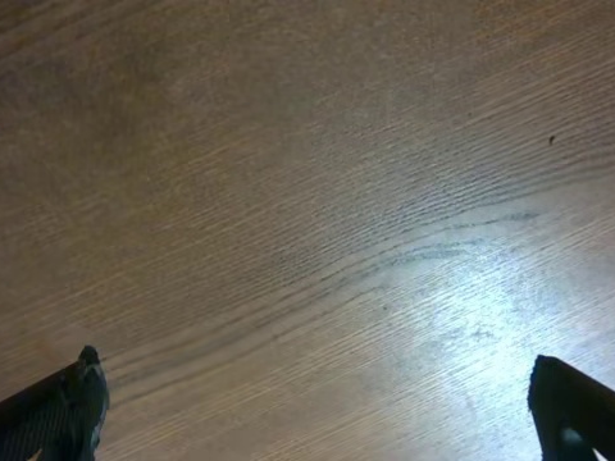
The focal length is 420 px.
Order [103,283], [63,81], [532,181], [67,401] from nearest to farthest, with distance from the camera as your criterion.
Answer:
1. [67,401]
2. [63,81]
3. [103,283]
4. [532,181]

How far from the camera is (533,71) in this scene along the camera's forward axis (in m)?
0.214

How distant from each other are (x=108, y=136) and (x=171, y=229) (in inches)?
2.00

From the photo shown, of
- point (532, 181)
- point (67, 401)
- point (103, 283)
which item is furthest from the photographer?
point (532, 181)

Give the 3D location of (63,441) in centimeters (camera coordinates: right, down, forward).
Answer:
(-4.9, 4.2, 8.2)

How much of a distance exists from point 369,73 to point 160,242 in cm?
13.0

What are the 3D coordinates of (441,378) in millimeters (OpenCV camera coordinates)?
(82, 90, 253)

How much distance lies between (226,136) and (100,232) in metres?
0.075

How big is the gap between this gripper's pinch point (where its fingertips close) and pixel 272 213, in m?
0.123

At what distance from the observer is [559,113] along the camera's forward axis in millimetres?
222

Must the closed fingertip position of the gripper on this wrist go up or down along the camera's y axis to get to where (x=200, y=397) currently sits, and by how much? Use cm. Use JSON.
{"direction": "down", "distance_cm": 5.7}

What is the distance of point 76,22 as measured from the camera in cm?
17.3

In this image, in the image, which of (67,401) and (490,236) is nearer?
(67,401)

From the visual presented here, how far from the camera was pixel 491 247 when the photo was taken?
0.236 metres

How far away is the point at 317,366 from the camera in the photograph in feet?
0.773

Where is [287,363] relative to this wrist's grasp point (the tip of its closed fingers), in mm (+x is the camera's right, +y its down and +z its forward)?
(-11, 39, 137)

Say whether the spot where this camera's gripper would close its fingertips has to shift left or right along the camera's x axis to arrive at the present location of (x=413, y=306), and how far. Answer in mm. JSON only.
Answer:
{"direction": "right", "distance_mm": 60}

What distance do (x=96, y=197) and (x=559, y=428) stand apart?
19.3cm

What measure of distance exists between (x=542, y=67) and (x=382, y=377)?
0.191 meters

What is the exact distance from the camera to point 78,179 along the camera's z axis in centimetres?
18.9

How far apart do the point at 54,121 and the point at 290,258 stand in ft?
0.410

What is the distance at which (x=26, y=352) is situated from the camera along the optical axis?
0.673 ft

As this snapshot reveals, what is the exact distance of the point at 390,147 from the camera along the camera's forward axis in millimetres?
211

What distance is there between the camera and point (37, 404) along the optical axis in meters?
0.072

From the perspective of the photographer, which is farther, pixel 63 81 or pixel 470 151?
pixel 470 151

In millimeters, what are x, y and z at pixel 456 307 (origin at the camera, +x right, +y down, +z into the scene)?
(87, 45, 242)

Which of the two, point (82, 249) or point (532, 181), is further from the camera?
point (532, 181)
